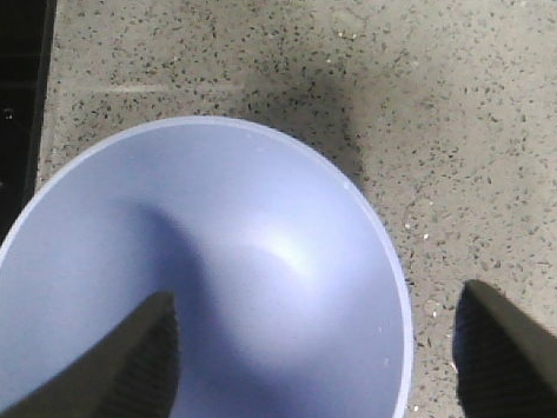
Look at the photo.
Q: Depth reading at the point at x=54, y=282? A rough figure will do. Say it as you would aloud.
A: Twenty-three centimetres.
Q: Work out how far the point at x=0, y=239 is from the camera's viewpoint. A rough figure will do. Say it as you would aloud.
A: Twenty-nine centimetres.
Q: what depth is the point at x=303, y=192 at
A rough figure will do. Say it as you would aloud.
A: Twenty-three centimetres.
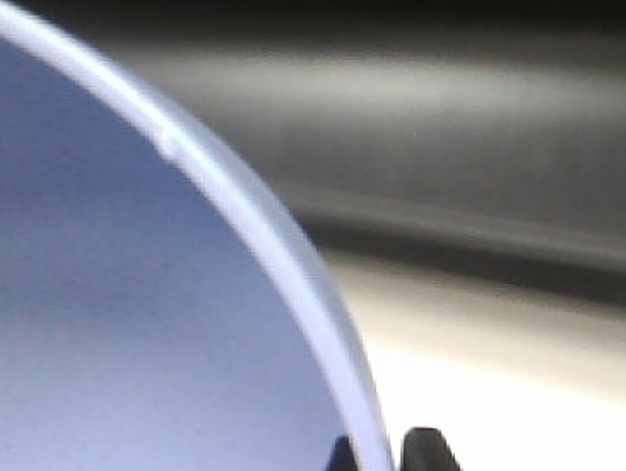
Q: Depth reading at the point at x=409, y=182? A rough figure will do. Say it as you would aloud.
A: Thirty-five centimetres.
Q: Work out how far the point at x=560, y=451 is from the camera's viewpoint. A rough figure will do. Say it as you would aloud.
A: Thirty-eight centimetres.
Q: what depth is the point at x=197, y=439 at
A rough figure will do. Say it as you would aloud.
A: Fourteen centimetres.
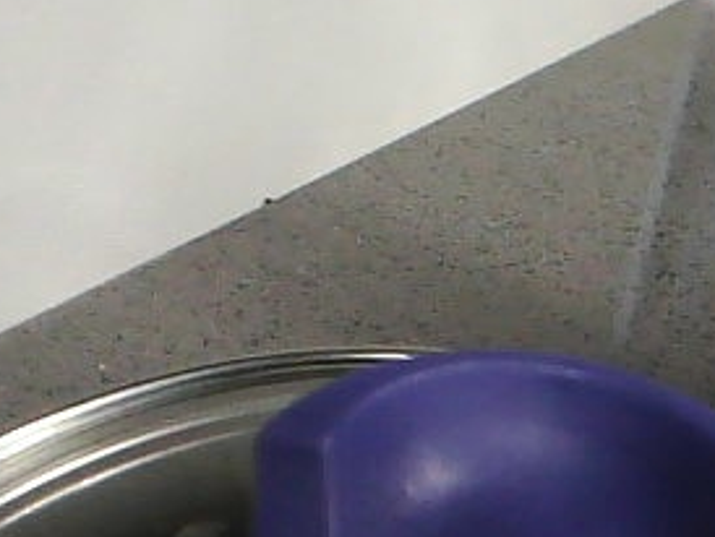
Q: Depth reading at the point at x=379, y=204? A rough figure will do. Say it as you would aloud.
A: Fifty-one centimetres.
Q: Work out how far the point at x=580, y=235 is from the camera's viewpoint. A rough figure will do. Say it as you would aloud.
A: Fifty-one centimetres.
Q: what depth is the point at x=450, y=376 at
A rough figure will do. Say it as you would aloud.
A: Thirteen centimetres.
